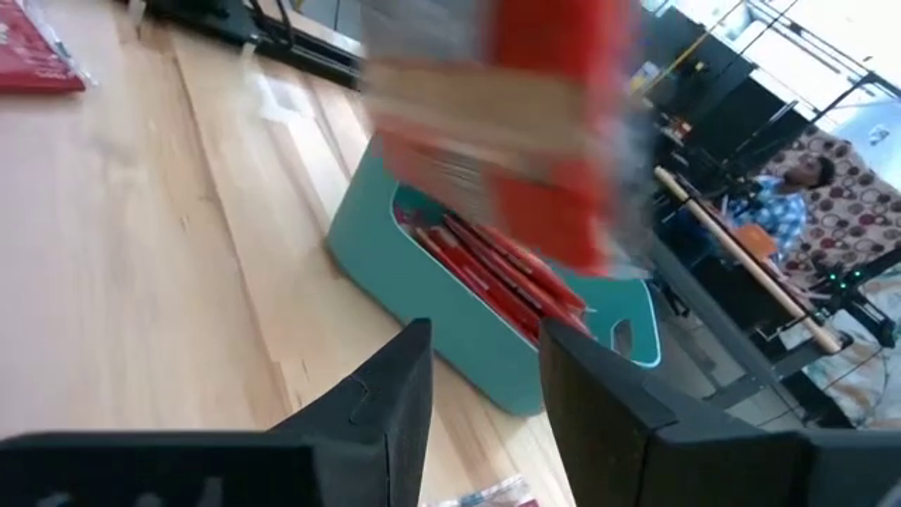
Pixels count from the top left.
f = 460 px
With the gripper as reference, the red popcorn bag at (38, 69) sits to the left.
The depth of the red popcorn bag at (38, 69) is 29.9 cm.
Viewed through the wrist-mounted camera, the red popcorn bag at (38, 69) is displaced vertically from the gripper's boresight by 6.6 cm up.
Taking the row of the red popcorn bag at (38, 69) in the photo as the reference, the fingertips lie below it.
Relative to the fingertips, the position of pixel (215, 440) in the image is lower.
